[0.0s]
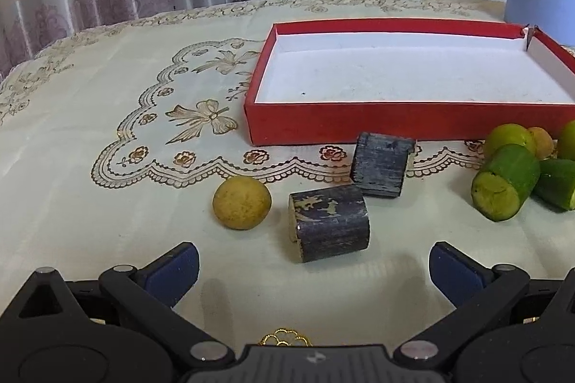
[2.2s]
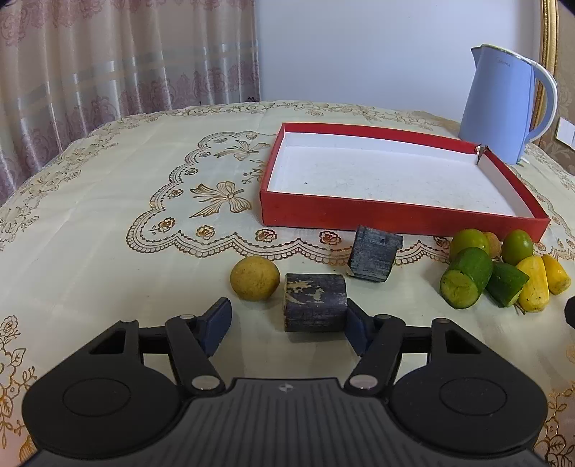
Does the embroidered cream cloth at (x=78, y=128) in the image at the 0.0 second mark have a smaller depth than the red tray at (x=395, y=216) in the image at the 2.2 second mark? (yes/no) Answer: no
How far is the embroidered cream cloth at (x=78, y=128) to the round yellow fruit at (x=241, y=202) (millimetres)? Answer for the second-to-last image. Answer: 233mm
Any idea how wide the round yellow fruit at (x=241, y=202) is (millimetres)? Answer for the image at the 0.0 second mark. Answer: 31mm
